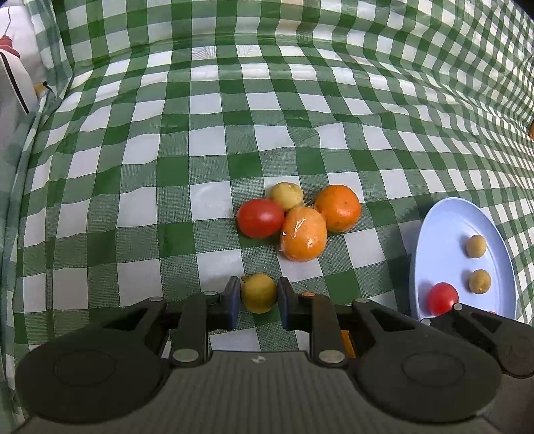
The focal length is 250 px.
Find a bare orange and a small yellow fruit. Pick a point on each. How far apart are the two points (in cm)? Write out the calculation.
Bare orange: pixel (338, 208), depth ≈ 18.1 cm
Small yellow fruit: pixel (259, 293), depth ≈ 13.5 cm
Offset in the image plane ≈ 7.8 cm
Depth offset = 18.1 − 13.5 = 4.6 cm
Total distance = √(offset in the image plane² + depth offset²) = √(7.8² + 4.6²) = 9.1 cm
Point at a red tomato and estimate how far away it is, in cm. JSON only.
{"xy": [443, 298], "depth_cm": 15.8}
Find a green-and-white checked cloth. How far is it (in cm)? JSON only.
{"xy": [207, 157], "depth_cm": 20.3}
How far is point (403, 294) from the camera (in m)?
0.18
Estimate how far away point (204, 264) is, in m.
0.17
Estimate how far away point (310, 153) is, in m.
0.22
